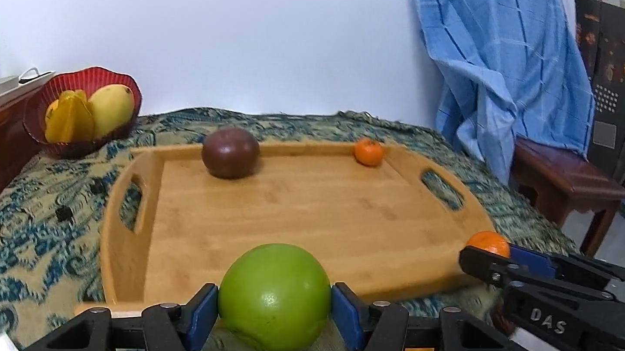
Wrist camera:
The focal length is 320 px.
Sliding the mango straight sideways in the image until it meets the green apple, which direction would it travel: left or right?

right

From the camera's view, the starfruit is not on which side of the green apple: right or left?

right

To put a marker next to the mango on the side farthest from the dark purple-brown fruit at (231, 153), should it go on the right or left of the mango in the photo?

left

Which vertical edge of the frame is not the closest one to the blue towel at (504, 47), left or right?

left

First claim: the green apple is nearer the camera than the dark purple-brown fruit at (231, 153). Second claim: the dark purple-brown fruit at (231, 153) is nearer the camera than the green apple. Which is false, the second claim or the first claim?

the second claim

